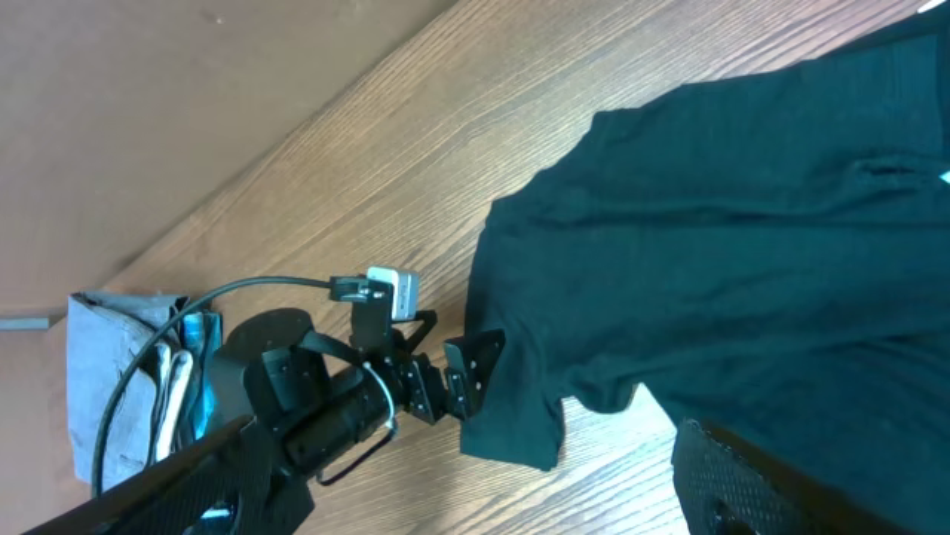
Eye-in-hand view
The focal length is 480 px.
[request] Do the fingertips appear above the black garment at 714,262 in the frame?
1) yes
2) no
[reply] 2)
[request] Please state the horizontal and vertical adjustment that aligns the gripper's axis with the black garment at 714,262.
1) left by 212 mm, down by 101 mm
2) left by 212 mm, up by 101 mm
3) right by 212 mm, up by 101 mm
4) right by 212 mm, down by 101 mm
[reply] 4)
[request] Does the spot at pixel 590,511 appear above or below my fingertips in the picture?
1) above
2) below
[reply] 2)
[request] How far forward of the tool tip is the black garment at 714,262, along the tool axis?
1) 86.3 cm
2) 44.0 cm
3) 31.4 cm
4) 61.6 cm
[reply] 3)
